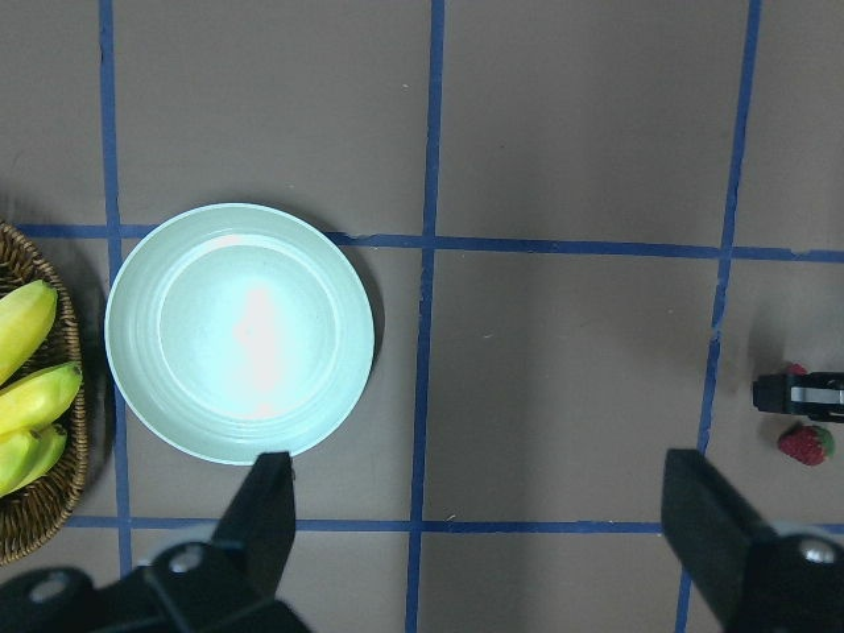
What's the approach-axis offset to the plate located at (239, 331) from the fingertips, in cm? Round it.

31

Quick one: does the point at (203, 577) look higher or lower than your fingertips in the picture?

lower

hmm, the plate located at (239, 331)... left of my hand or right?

left

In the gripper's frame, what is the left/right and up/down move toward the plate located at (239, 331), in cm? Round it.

left: 17 / down: 4

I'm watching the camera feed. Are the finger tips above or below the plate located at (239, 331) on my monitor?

below

